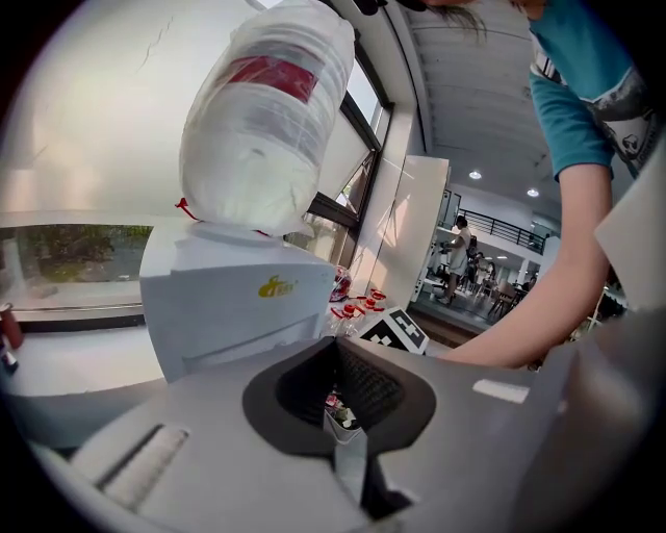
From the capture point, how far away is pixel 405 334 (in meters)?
0.169

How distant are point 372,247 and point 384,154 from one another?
3.173ft

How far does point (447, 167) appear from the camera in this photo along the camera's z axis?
42.00 inches

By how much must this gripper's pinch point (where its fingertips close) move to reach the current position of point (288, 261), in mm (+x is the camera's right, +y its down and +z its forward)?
(-71, -56, 93)

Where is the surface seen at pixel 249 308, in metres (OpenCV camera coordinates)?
(-0.103, 0.053, 0.168)

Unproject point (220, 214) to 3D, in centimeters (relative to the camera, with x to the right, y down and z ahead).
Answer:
(-14.8, -6.2, 16.8)

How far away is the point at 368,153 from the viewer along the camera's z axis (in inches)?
54.03

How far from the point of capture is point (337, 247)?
159.1 centimetres

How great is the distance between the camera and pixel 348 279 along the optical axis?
1.200 m

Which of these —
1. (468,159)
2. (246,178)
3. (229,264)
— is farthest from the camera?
(468,159)

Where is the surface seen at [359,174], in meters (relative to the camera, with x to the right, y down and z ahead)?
(0.232, -0.899, 1.441)

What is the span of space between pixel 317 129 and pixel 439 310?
249.4 centimetres

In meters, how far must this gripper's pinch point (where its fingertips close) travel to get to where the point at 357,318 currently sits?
0.829

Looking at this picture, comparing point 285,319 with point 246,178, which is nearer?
point 246,178

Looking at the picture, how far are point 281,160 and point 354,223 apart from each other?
51.89 inches

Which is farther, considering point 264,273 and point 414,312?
point 414,312

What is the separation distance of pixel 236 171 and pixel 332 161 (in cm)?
117.5

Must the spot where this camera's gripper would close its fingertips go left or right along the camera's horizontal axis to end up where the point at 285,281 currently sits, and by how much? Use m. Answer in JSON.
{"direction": "left", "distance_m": 0.075}

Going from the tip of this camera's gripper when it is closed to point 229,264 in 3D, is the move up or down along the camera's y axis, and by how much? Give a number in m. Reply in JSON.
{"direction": "up", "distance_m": 0.052}

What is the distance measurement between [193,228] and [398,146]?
178.7cm

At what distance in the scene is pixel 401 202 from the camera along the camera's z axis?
51.64 inches

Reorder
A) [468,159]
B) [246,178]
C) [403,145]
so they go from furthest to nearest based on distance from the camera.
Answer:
[468,159] → [403,145] → [246,178]

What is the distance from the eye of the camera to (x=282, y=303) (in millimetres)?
210

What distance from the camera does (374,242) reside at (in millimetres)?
1443

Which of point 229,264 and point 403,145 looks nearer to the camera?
point 229,264

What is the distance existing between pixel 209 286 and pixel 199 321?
0.039 metres

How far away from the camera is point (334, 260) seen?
1615mm
